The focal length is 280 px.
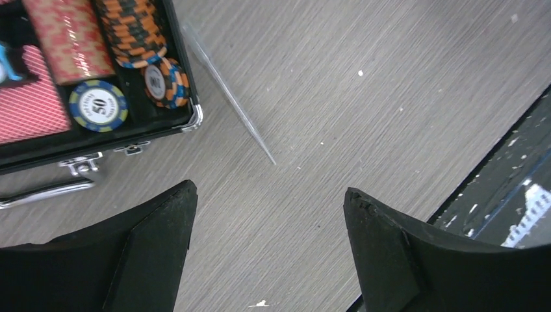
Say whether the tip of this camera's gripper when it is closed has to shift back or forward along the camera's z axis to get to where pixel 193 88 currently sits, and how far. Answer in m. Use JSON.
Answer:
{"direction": "forward", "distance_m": 0.073}

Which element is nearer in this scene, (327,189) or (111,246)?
(111,246)

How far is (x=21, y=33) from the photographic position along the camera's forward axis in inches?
8.08

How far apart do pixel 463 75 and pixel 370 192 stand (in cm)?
16.4

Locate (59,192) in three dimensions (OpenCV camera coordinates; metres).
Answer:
(-0.191, 0.031, 0.246)

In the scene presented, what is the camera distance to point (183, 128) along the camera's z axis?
0.23 meters

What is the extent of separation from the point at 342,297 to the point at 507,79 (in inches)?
12.64

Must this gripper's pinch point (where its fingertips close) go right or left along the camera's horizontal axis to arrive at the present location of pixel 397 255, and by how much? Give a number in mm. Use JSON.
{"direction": "right", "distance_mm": 41}

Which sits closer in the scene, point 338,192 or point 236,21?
point 236,21

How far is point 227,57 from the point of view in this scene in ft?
0.84

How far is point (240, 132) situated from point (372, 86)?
14.4 cm

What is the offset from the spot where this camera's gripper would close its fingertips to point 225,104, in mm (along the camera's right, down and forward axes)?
(-44, -68, 116)

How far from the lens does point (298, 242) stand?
0.31 metres

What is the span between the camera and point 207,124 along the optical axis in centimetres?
26.6

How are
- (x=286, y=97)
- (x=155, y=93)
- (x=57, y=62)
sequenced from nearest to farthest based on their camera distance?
1. (x=57, y=62)
2. (x=155, y=93)
3. (x=286, y=97)

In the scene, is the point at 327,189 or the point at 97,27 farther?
the point at 327,189

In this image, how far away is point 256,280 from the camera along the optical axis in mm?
315

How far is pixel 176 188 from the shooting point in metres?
0.13

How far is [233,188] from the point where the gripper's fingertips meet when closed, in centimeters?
14.2

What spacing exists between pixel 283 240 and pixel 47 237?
0.753 ft

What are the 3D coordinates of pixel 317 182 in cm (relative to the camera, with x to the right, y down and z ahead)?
(4.5, 2.7, 30.2)

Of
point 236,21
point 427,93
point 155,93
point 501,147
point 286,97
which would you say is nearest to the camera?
point 155,93

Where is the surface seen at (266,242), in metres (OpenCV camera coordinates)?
(-0.010, 0.093, 0.306)

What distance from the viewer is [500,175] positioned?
0.35 m

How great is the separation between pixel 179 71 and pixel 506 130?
0.37 m

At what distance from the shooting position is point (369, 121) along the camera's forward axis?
297 millimetres

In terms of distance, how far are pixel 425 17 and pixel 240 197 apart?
26.3 cm
